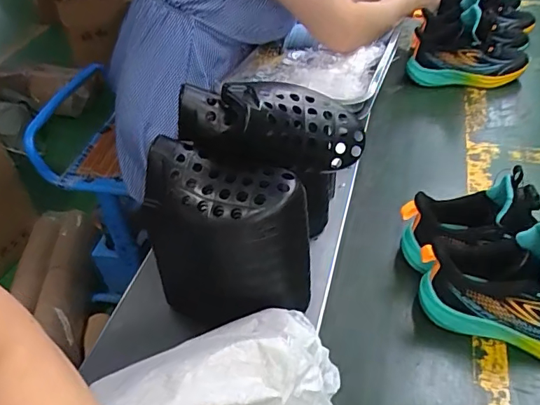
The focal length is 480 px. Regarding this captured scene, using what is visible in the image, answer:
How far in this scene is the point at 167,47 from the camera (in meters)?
0.86

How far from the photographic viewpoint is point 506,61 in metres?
0.83

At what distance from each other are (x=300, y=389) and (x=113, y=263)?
0.88m

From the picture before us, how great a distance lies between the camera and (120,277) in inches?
47.06

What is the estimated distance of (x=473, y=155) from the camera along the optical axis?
728mm

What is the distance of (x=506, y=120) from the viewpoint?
78.4 centimetres

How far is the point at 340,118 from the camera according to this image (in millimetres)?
502

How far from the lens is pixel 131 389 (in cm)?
36.3

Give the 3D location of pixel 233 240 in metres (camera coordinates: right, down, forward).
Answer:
(-0.035, 0.036, 0.452)

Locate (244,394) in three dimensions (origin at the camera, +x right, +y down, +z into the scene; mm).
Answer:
(-20, 148, 374)

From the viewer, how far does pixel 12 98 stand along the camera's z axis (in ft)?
6.56

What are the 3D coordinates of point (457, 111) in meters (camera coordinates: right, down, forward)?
(0.322, -0.158, 0.832)

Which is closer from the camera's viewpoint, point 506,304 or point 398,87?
point 506,304

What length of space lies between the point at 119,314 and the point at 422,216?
362 mm

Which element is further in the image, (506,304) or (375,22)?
(375,22)

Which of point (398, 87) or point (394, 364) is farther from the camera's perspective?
point (398, 87)

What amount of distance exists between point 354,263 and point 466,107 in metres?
0.42

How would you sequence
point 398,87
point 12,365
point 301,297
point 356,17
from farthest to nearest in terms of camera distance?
point 398,87, point 356,17, point 301,297, point 12,365

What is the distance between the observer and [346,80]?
2.410 feet

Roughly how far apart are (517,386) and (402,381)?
0.11m

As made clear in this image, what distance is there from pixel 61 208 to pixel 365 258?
1164 mm

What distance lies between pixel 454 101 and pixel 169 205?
600 millimetres

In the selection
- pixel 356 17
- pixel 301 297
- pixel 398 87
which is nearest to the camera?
pixel 301 297
